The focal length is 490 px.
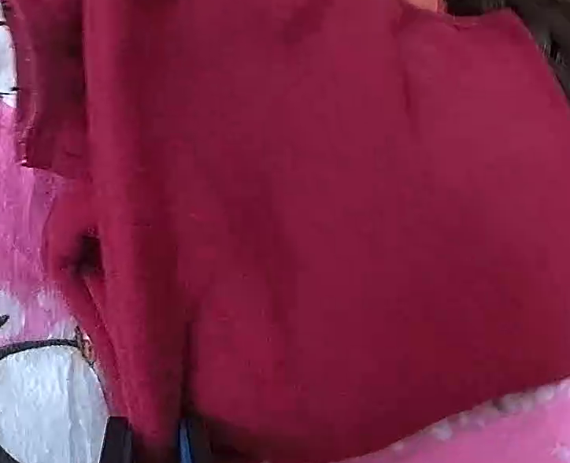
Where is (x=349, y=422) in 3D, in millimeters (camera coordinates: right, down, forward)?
(21, 54, 133)

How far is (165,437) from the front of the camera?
0.104 metres

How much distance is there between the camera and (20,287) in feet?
0.379

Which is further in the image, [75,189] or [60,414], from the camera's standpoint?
[75,189]

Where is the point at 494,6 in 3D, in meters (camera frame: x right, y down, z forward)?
(0.631, -0.647, 1.189)

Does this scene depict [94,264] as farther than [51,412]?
Yes

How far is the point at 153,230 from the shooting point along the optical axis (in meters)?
0.119

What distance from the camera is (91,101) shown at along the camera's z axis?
0.122m

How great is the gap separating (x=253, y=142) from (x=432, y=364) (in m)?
0.097

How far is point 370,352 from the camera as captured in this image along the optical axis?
0.145 m

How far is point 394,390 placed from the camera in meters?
0.147

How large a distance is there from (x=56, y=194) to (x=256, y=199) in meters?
0.062

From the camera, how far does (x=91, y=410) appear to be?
4.25 inches

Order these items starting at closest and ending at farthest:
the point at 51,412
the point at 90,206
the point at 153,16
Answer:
the point at 51,412, the point at 90,206, the point at 153,16

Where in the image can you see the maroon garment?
(315, 183)

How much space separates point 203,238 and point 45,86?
0.061 m

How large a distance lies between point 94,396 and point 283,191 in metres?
0.083

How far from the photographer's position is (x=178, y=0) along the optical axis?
15.8cm
